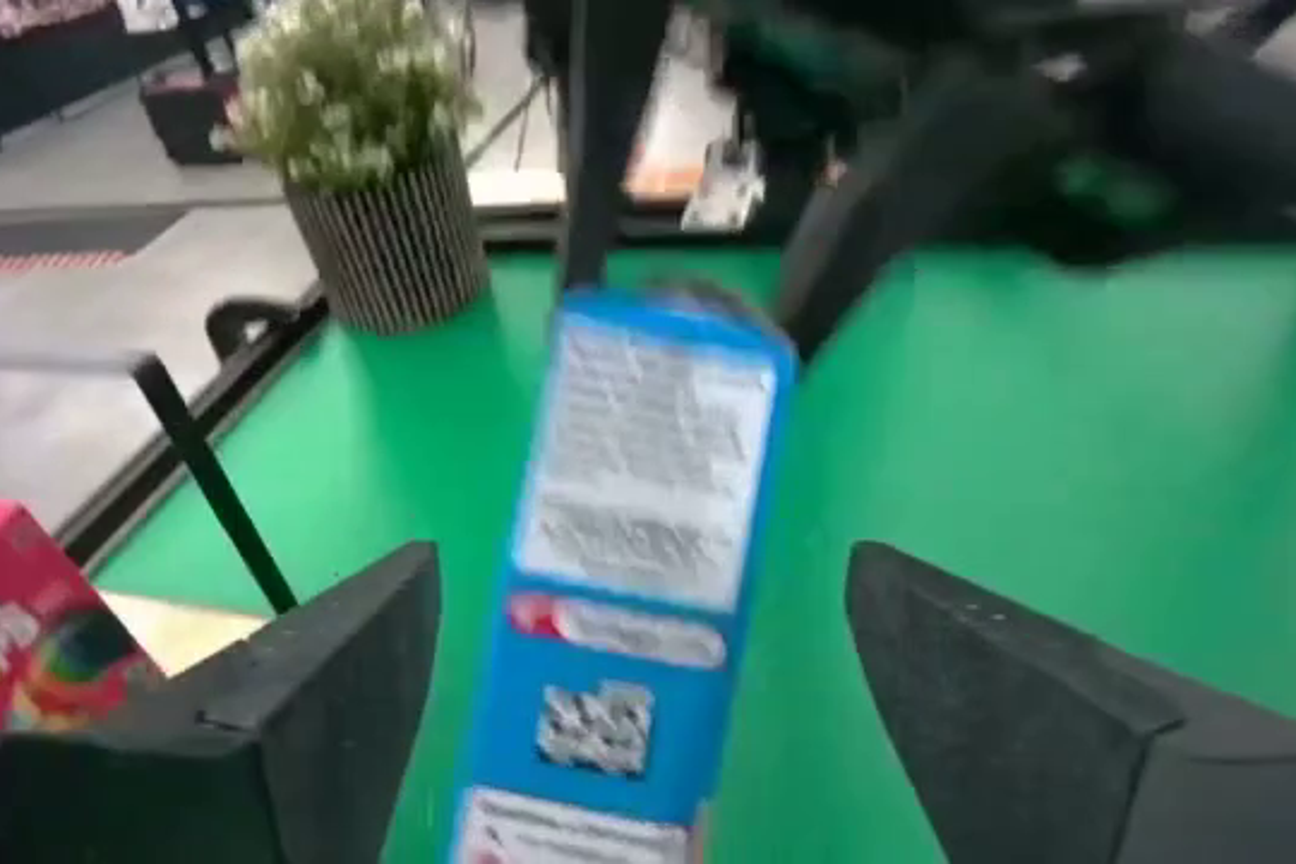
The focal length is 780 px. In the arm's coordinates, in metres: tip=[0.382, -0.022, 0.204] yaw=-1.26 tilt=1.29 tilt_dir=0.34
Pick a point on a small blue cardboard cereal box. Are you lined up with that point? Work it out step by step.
Small blue cardboard cereal box: at (630, 562)
Going straight down, the gripper lands at: (658, 692)
Gap right in the image ≈ -0.003 m
Gap up in the image ≈ 0.015 m
Image right, in the arm's axes = (cos(yaw), sin(yaw)) = (cos(-1.26), sin(-1.26)) = (0.306, -0.952)
Image up, in the arm's axes = (-sin(yaw), cos(yaw)) = (0.952, 0.306)
Move = gap right × image right + gap up × image up = -0.003 × (0.306, -0.952) + 0.015 × (0.952, 0.306) = (0.013, 0.007) m
Goal = tip + move = (0.382, -0.022) + (0.013, 0.007) = (0.395, -0.015) m
Distance to move = √(0.013² + 0.007²) = 0.015 m
Lined up (within 0.02 m)? 0.015 < 0.02, so yes
